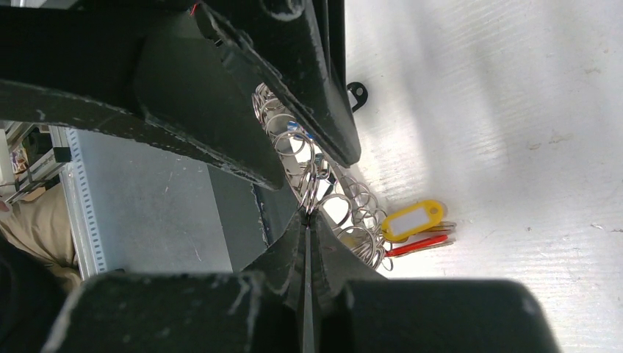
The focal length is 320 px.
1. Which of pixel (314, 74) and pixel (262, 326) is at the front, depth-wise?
pixel (262, 326)
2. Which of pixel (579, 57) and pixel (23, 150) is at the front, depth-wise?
pixel (579, 57)
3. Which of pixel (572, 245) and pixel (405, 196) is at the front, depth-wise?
pixel (572, 245)
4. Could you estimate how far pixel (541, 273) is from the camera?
approx. 8.3 in
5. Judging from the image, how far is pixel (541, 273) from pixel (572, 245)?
approx. 1.1 in
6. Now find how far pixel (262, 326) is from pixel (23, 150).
approx. 36.7 in
